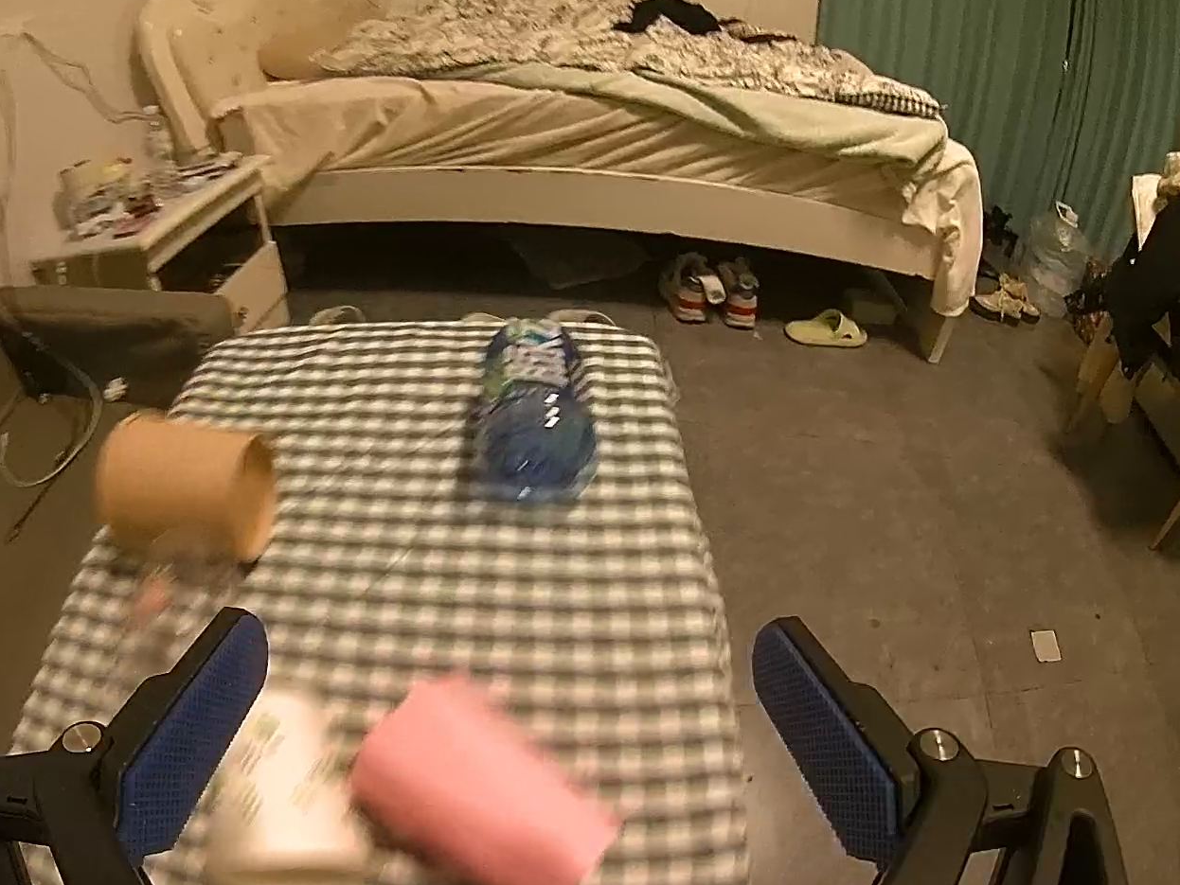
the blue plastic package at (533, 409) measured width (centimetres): 7.3
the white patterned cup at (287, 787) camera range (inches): 7.0
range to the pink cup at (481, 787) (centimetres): 18.5
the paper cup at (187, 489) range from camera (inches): 10.8
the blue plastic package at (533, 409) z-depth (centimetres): 32.7
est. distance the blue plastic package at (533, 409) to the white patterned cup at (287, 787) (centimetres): 23.0
